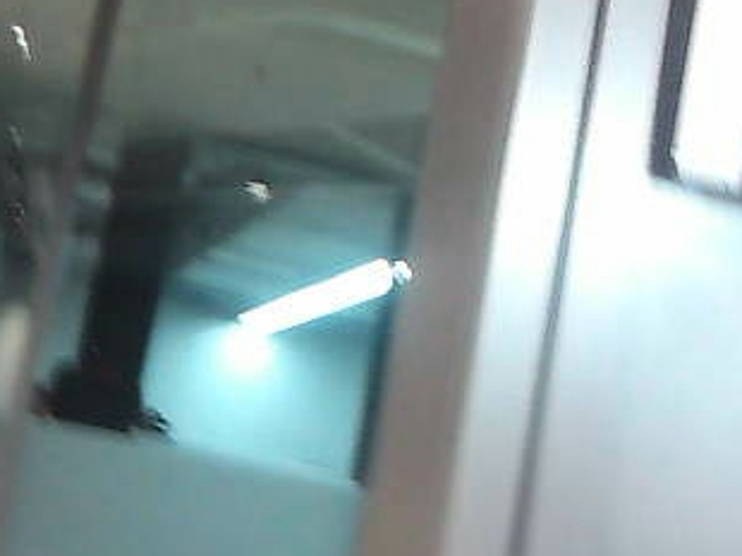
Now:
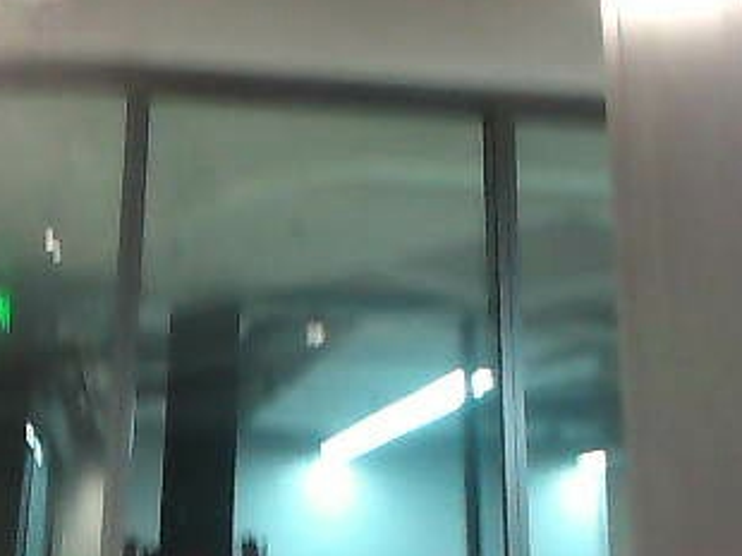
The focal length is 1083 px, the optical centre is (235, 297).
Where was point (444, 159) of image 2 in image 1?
[415, 24]
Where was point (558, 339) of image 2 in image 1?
hidden
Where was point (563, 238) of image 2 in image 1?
hidden
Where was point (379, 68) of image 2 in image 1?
out of view
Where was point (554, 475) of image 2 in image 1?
hidden
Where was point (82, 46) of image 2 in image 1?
out of view
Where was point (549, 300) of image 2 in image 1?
hidden
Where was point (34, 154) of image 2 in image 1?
out of view
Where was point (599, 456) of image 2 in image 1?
hidden
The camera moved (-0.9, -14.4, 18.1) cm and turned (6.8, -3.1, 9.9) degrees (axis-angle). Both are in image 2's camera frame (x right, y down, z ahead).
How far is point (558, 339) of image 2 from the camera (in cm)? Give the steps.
Match in image 1: hidden, so can't triangulate
Depth by eye ≈ 285.1 cm
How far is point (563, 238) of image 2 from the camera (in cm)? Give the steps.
Match in image 1: hidden, so can't triangulate
Depth by eye ≈ 289.9 cm
